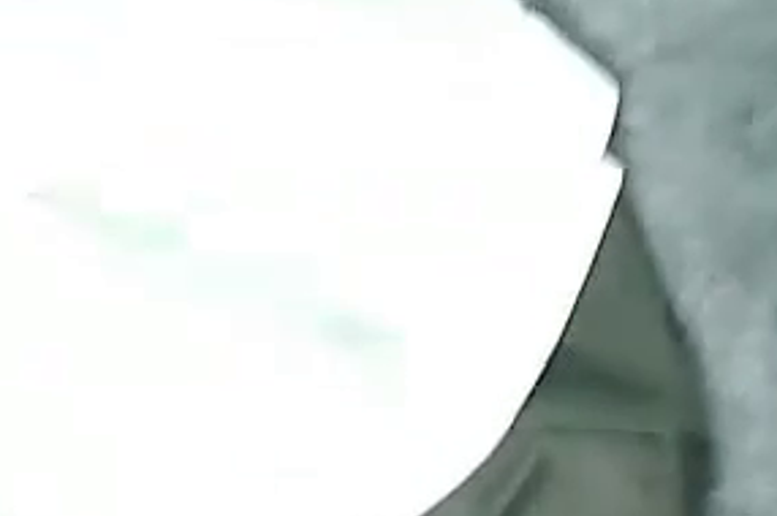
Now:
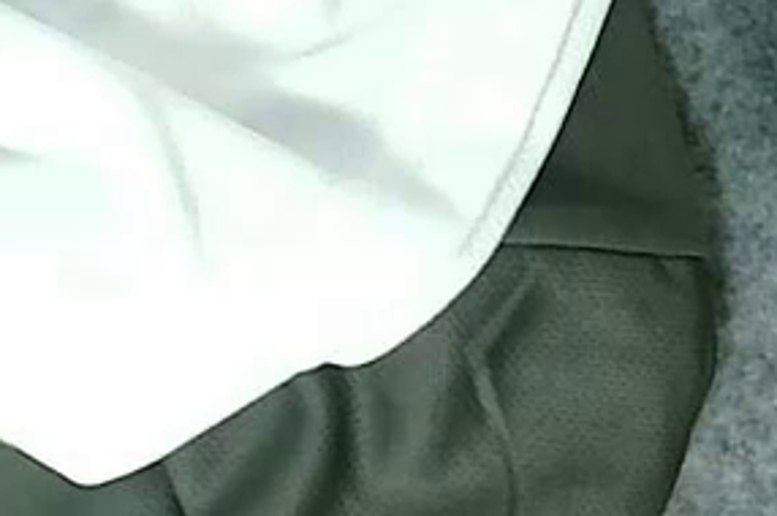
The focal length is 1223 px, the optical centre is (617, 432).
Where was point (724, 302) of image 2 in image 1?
[714, 470]
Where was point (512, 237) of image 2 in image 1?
[523, 420]
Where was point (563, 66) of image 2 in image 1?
[567, 278]
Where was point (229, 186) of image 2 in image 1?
[291, 383]
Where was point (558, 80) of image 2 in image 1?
[563, 289]
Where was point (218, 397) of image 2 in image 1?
out of view
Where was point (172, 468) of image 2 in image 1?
out of view
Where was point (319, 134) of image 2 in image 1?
[365, 339]
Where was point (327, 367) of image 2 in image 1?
out of view
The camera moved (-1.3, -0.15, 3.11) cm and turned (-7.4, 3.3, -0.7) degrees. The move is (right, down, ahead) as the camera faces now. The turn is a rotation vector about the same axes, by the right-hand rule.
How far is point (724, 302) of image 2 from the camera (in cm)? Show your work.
In image 1: (714, 470)
Lens distortion: small
Corrected for the turn = (714, 470) rotated by (7.4, -3.3, 0.7) degrees = (644, 312)
Shift in x = 644 - 724 = -80 px
Pixels from centre = 644 - 617 = 27 px
Depth = (focal length * move right - pixels from centre * move ahead) / shift = (1223 * (-1.3) - 27 * 3.11) / (-80) = (-1589.9 - 83.97) / (-80) = -1673.87 / (-80) = 20.9 cm
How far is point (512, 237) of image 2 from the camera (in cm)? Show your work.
In image 1: (523, 420)
Lens distortion: small
Corrected for the turn = (523, 420) rotated by (7.4, -3.3, 0.7) degrees = (452, 259)
Shift in x = 452 - 512 = -60 px
Pixels from centre = 452 - 617 = -165 px
Depth = (focal length * move right - pixels from centre * move ahead) / shift = (1223 * (-1.3) - (-165) * 3.11) / (-60) = (-1589.9 - (-513.15)) / (-60) = -1076.75 / (-60) = 17.9 cm
